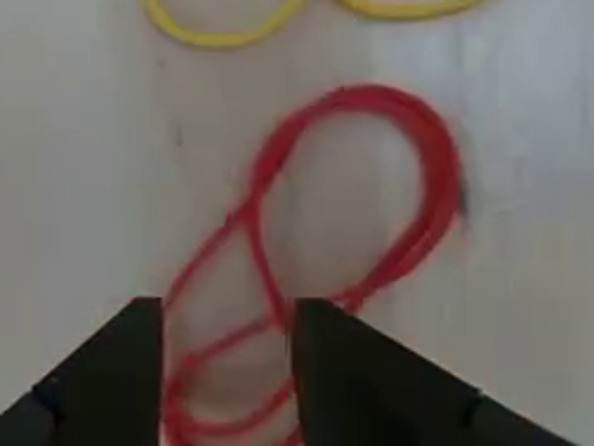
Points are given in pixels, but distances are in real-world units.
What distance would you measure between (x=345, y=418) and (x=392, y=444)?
0.041 feet

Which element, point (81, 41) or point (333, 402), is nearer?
point (333, 402)

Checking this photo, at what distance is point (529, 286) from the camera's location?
5.45 inches

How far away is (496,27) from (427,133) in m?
0.02

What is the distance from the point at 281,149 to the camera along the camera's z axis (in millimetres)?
132

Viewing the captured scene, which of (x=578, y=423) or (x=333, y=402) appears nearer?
(x=333, y=402)

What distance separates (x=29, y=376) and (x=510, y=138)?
0.305 feet

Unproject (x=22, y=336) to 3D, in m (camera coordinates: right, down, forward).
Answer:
(-0.049, 0.020, 0.132)

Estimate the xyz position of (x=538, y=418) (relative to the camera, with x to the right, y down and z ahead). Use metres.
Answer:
(0.040, 0.033, 0.142)

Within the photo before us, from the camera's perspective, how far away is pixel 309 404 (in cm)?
9.9

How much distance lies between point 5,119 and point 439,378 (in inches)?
3.37

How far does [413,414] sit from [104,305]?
0.07 m

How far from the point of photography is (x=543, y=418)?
14.2cm

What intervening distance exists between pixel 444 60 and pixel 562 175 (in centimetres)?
2.7

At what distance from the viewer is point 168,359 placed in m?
0.14

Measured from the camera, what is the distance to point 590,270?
139 mm

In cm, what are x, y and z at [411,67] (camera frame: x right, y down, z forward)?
(1.8, -2.6, 13.2)

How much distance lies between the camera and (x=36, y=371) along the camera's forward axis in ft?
0.44

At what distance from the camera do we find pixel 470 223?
136 millimetres

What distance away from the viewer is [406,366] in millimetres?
85
